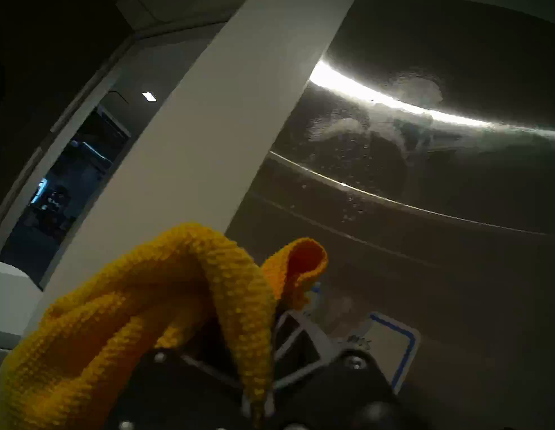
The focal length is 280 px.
Comparing the spot at x=106, y=360 with the white-blue label at x=395, y=347, the nearer to the camera is the spot at x=106, y=360.
Taking depth into account, the white-blue label at x=395, y=347 and the spot at x=42, y=198 are 480.3 centimetres apart.
The spot at x=362, y=345 has a depth from the camera of 16.2 centimetres.
Of the spot at x=414, y=95 and the spot at x=383, y=334, the one farther from the camera is the spot at x=414, y=95.
Seen from the camera, the spot at x=48, y=190 lies at a depth of 346.9 centimetres.
The camera is separated from the spot at x=42, y=198 by 343.8 centimetres.
The image puts the spot at x=98, y=337 at a depth of 6.9 centimetres.
